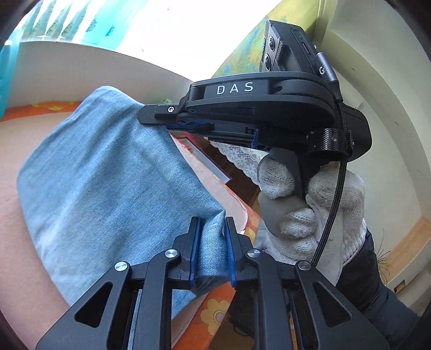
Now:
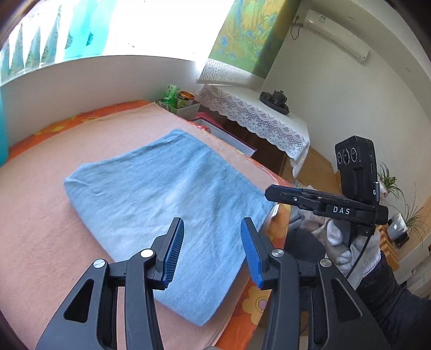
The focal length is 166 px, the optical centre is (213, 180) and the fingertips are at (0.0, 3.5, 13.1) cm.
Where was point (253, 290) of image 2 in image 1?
[211, 302]
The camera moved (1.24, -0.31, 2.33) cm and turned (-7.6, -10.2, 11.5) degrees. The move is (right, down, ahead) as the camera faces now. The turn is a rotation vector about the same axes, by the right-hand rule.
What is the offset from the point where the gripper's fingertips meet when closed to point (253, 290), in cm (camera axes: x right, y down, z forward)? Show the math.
In image 1: (211, 302)
Lens distortion: too large to triangulate
Estimated depth ≈ 18.2 cm
Right of the camera ≈ 5.4 cm
Down from the camera ≈ 14.8 cm
Offset = (right, down, depth) - fingertips = (5.4, 14.8, 18.2) - (0.0, 3.5, 13.1) = (5.4, 11.3, 5.1) cm
Would closing now pinch that exact spot? no
